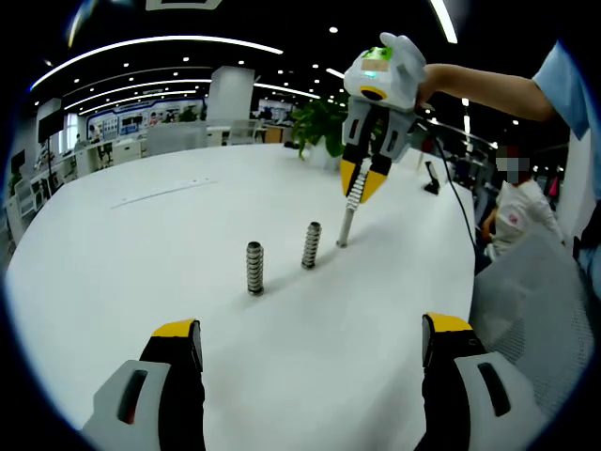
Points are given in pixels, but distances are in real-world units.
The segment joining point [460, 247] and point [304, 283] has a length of 37.0 centimetres.
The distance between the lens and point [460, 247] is 35.2 centimetres.
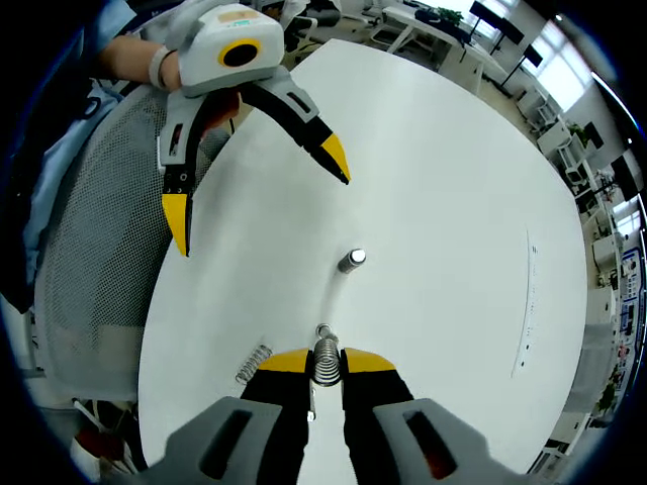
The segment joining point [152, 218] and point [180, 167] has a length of 17.5 centimetres.
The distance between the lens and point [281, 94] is 14.6 centimetres.
